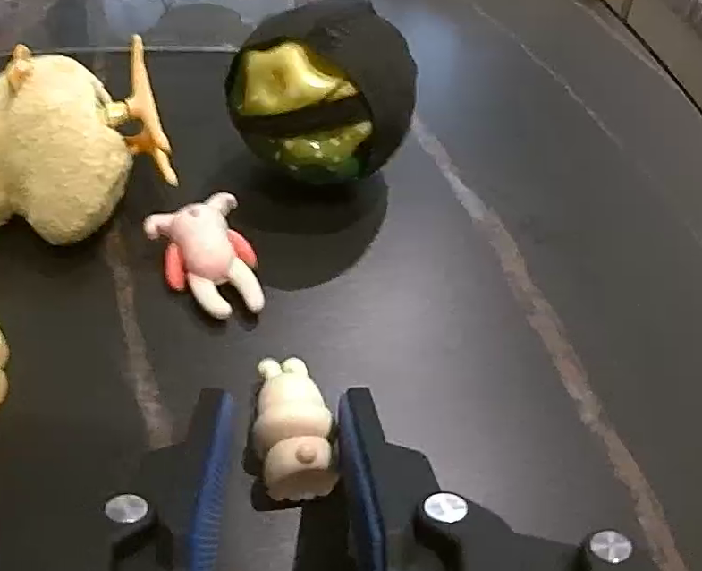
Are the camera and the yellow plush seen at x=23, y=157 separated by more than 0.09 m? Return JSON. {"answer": true}
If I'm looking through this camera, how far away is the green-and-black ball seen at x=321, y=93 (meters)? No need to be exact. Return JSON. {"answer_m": 0.15}
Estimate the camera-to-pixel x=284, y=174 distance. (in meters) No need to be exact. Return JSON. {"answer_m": 0.18}
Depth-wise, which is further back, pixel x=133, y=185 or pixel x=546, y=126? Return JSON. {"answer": "pixel x=546, y=126"}
